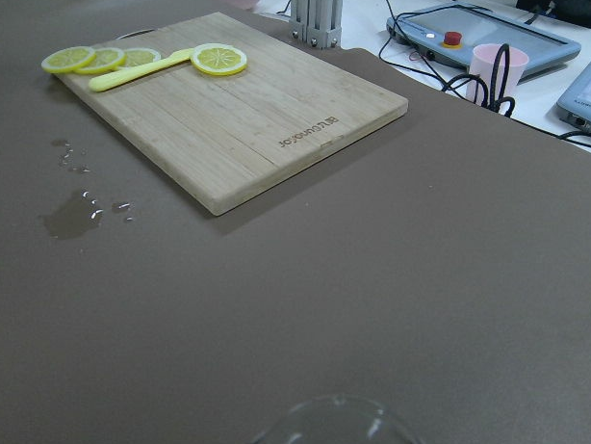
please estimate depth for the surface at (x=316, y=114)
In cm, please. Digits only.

42.3

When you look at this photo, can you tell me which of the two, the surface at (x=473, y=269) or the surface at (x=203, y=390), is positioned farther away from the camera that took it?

surface at (x=473, y=269)

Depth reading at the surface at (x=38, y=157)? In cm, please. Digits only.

39.2

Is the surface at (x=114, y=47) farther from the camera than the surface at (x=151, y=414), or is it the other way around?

surface at (x=114, y=47)

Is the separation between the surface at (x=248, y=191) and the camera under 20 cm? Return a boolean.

false

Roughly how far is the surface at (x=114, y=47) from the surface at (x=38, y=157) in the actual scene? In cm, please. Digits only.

19.6

